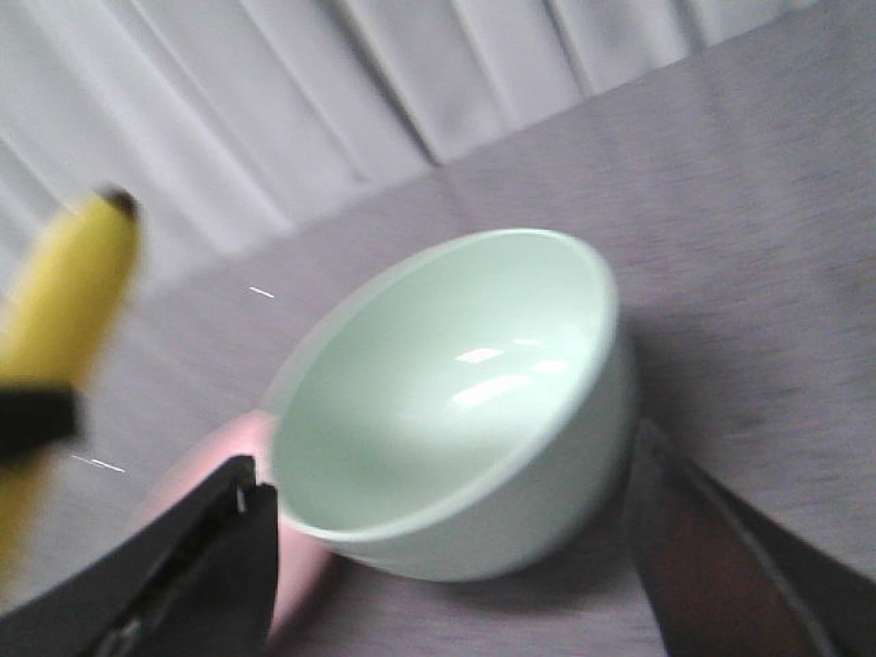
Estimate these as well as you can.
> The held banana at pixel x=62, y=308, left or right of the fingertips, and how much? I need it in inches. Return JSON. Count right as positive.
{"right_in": -5.7}
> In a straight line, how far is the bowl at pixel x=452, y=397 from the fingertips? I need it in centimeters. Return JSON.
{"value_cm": 30.8}
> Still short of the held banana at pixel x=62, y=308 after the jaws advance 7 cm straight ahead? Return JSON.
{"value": true}
